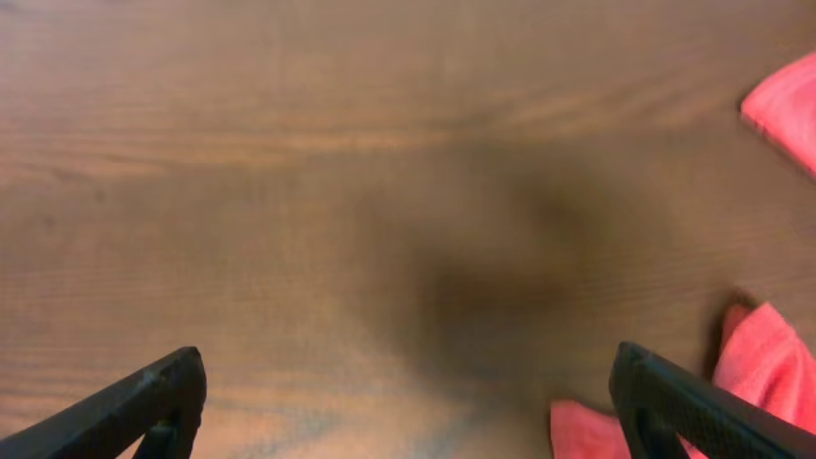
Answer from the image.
[request] How much left-right adjustment before the fingers are lined up with the red cloth at pixel 766,365? In cm, please.
[reply] Just about 19.1 cm right.
[request] How far ahead of your fingertips is the red cloth at pixel 766,365, counting only the way the gripper faces? In cm, please.
[reply] The red cloth at pixel 766,365: 9.6 cm.
